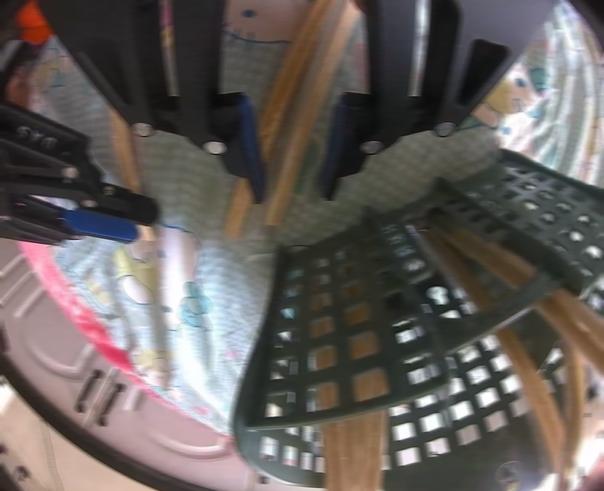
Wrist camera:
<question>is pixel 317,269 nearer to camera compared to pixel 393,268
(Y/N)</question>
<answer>N</answer>
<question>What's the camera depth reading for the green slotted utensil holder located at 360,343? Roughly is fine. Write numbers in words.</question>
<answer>seven centimetres</answer>
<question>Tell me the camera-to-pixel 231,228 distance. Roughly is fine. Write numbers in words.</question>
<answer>fourteen centimetres</answer>
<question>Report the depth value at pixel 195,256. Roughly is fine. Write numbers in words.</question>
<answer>fifteen centimetres</answer>
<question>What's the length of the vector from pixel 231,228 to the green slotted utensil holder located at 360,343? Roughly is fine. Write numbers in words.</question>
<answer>ten centimetres</answer>
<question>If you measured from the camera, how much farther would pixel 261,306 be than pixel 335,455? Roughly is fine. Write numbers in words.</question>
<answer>nine centimetres</answer>
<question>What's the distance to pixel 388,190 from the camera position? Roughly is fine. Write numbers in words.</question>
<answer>thirteen centimetres</answer>
